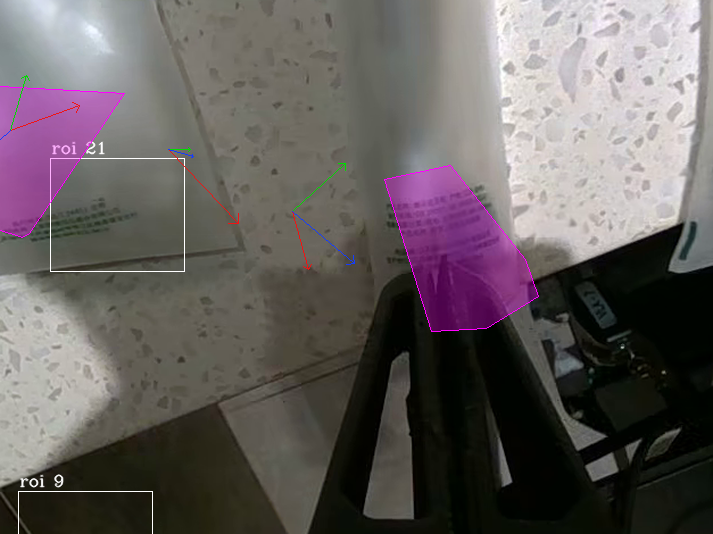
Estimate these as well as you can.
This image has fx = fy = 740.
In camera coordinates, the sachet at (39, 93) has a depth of 16 centimetres.
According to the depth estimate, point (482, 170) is 17 centimetres from the camera.
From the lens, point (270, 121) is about 18 centimetres away.
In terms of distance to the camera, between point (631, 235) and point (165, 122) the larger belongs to point (631, 235).
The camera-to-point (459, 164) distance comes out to 17 centimetres.
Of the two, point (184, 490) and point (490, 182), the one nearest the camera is point (490, 182).
